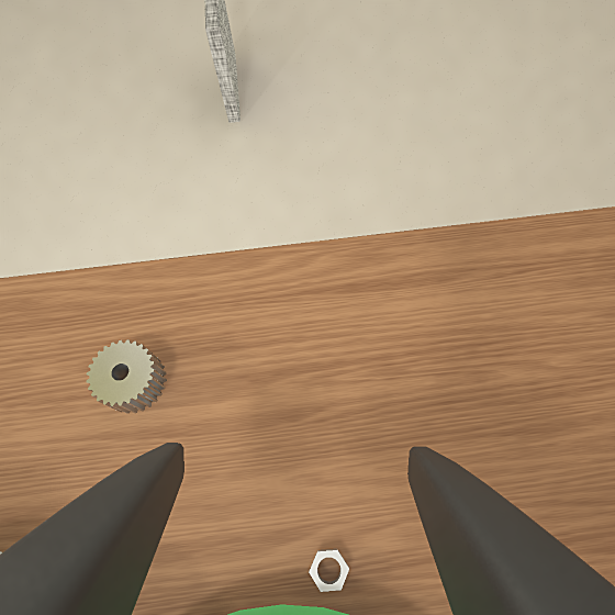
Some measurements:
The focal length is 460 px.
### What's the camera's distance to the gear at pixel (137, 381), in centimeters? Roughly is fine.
24

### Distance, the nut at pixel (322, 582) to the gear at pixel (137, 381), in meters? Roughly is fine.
0.13

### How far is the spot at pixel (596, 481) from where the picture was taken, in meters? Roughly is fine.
0.23

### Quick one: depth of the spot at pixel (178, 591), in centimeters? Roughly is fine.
22

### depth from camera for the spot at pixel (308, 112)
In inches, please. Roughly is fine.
58

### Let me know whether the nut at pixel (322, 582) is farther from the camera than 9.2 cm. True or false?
true

